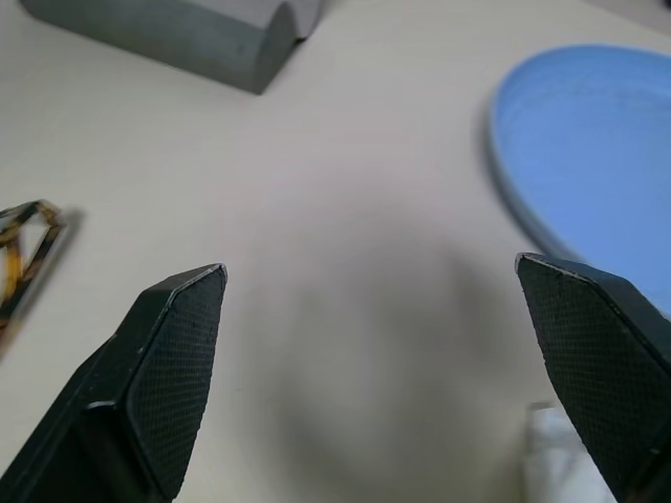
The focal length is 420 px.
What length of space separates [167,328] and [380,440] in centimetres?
9.3

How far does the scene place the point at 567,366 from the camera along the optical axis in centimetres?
8.1

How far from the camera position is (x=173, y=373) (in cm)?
7.0

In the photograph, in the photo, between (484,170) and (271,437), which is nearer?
(271,437)

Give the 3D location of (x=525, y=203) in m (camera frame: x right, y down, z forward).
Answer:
(0.089, -0.022, 0.189)

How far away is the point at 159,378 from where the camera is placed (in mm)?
66

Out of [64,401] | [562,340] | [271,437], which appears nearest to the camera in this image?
[64,401]

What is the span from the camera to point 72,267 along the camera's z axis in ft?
0.52

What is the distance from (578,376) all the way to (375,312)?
0.292 ft

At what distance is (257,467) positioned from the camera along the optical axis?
0.401 feet

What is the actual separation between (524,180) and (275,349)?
0.14 m

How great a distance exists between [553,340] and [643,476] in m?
0.03

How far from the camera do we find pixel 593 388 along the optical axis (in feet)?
0.24

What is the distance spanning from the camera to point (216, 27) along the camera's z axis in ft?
0.69

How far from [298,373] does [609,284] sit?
0.10 m

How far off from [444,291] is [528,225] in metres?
0.06

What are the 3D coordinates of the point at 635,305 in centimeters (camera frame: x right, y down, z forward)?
(5.1, 0.9, 6.8)

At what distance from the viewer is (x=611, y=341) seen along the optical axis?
0.222ft

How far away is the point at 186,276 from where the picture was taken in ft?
0.28

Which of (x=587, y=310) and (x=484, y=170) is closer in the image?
(x=587, y=310)

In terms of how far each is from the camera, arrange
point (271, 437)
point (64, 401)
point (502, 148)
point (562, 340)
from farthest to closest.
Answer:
point (502, 148), point (271, 437), point (562, 340), point (64, 401)

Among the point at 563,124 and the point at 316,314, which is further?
the point at 563,124

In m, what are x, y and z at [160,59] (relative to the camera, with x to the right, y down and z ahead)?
(-0.096, -0.108, 0.231)
